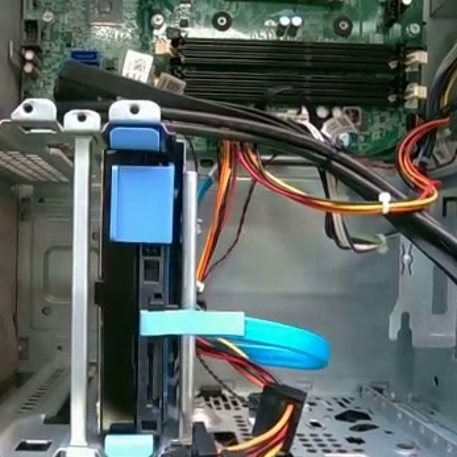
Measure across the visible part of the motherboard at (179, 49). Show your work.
True span ≈ 23.5 cm
Opposite edges: (21, 49), (416, 49)
Apparent span = 416 - 21 = 395 px
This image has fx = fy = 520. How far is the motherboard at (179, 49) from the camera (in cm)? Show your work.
Distance from the camera = focal length · true span / apparent span = 520 · 23.5 / 395 = 30.9 cm
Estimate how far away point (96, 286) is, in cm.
18.2
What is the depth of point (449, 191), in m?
0.291
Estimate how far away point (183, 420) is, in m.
0.190
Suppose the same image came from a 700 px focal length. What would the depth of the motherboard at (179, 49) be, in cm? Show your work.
Distance from the camera = focal length · true span / apparent span = 700 · 23.5 / 395 = 41.6 cm
